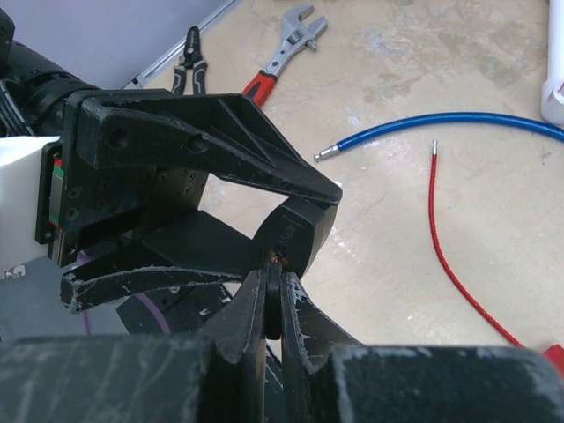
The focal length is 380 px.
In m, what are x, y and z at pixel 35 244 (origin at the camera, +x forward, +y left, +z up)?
(0.168, 0.110, -0.015)

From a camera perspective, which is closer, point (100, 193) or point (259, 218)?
point (100, 193)

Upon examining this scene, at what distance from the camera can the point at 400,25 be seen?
1.693 feet

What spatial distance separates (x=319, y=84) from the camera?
519 mm

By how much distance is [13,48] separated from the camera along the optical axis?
207mm

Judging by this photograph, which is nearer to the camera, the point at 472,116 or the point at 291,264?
the point at 291,264

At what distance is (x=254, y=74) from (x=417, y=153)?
0.845 ft

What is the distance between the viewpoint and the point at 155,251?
201mm

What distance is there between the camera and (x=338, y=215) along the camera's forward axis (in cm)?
45.6

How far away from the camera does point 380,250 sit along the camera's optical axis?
0.431 m

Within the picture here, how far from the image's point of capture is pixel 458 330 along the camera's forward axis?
0.386 m

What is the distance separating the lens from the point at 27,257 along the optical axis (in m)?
0.167

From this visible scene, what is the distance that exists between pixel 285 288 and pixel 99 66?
0.626 metres

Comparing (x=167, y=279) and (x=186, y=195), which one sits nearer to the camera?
(x=167, y=279)

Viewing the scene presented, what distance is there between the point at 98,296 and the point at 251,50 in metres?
0.480

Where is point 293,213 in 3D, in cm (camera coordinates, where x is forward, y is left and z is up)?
(17.1, -0.5, -0.1)

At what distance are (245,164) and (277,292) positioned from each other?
7.2 cm
